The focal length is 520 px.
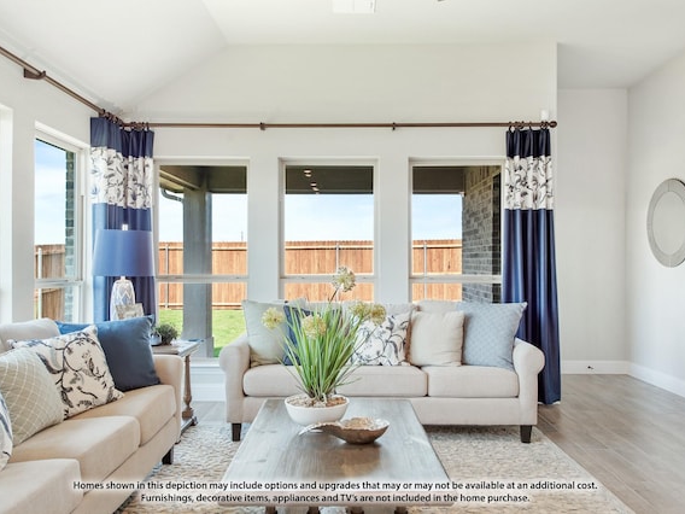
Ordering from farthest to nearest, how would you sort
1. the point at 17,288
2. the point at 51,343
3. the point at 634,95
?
1. the point at 634,95
2. the point at 17,288
3. the point at 51,343

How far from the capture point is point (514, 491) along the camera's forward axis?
2.75 m

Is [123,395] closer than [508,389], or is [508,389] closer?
[123,395]

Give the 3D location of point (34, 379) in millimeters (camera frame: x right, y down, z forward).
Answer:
(-1324, 526, 2205)

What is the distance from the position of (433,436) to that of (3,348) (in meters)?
2.68

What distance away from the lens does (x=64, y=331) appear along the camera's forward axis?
286 centimetres

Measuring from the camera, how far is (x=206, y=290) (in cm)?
485

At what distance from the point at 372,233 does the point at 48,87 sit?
2.81 m

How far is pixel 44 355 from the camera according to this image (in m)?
2.41

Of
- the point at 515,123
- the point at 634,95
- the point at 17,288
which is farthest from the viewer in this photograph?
the point at 634,95

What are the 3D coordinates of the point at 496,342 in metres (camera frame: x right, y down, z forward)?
(1.10, 0.61, 3.71)

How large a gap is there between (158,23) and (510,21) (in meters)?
2.74

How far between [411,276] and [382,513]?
2.68 metres

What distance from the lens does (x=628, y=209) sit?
5511mm

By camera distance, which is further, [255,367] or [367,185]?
[367,185]

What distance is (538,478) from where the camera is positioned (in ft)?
9.58

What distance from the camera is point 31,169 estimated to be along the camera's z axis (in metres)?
3.40

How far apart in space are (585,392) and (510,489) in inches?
94.1

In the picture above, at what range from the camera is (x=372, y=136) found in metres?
4.65

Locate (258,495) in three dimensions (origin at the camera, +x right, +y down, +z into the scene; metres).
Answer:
(-0.28, 0.79, 1.72)

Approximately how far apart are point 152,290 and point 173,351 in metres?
1.14

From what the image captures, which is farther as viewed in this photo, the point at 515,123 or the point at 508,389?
the point at 515,123

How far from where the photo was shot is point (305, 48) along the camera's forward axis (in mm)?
4658
